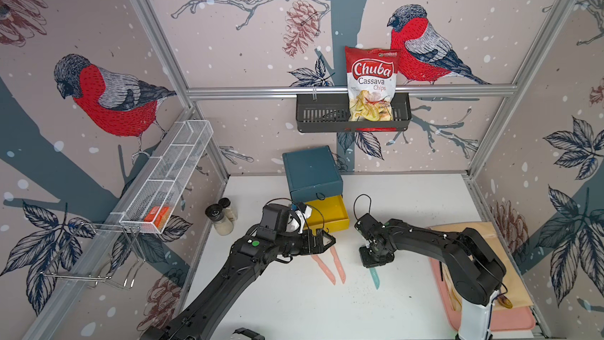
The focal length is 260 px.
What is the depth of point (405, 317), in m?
0.824
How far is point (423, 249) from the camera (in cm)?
59.7
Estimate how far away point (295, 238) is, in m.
0.677
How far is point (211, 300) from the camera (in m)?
0.454
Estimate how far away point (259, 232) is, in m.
0.617
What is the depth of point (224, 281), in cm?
48.7
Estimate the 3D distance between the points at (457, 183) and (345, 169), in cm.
52.6
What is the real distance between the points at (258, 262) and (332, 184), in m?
0.428
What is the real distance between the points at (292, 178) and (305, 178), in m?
0.043
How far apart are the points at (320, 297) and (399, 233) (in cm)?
38.6
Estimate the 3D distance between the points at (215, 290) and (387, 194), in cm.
83.2
